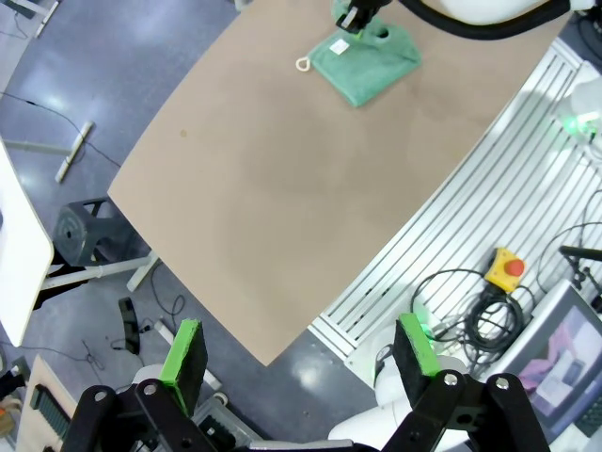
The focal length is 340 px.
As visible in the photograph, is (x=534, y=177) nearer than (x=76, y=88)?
Yes

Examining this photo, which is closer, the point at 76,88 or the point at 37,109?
the point at 76,88

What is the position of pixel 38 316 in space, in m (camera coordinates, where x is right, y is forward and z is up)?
(-2.108, 2.108, -0.678)

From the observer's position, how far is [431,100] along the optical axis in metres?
0.609

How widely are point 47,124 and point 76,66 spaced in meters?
0.497

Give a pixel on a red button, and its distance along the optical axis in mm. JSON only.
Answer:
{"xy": [516, 267], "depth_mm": 620}

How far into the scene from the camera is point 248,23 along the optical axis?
2.254ft

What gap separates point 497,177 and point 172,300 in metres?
1.673

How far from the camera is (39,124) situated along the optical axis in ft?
6.659

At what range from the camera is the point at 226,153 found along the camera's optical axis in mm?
712

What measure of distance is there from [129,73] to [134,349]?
1.712 m

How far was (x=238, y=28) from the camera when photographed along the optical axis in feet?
2.276

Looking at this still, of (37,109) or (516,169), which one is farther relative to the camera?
(37,109)

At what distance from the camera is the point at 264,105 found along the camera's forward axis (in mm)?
687

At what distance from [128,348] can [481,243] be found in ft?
6.527

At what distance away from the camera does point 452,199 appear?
736mm

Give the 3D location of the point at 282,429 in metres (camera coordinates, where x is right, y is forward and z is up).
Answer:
(-0.098, 1.684, -1.098)

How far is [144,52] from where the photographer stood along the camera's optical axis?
1.759 metres
